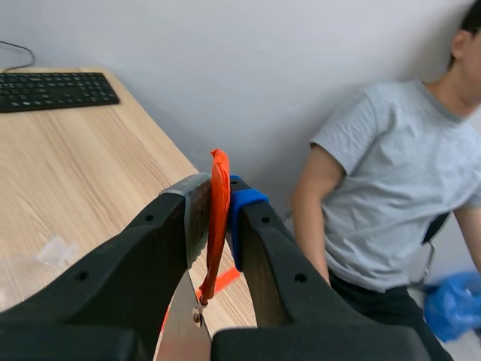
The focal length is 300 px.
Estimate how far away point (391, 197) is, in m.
0.730
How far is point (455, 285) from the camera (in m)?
1.518
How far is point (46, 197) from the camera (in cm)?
47.5
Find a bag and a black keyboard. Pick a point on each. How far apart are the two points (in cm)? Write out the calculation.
Bag: at (453, 306), depth ≈ 147.1 cm
Black keyboard: at (25, 92), depth ≈ 60.0 cm
Difference across the image ≈ 172.2 cm
Depth difference = 147.1 - 60.0 = 87.1 cm
Total distance = sqrt(difference across the image^2 + depth difference^2) = sqrt(172.2^2 + 87.1^2) = 193.0 cm
